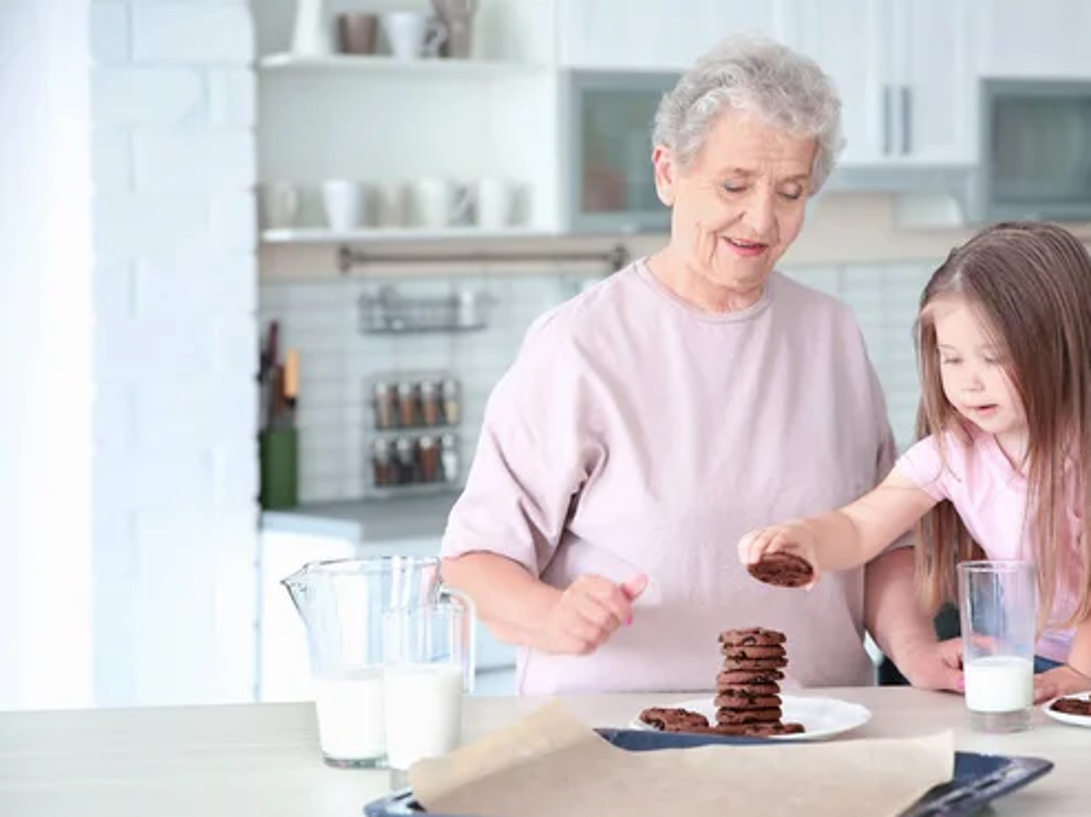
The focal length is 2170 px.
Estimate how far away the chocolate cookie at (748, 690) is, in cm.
200.2
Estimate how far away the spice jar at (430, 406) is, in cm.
477.3
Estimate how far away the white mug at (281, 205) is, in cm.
438.7
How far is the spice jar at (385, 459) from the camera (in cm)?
469.9
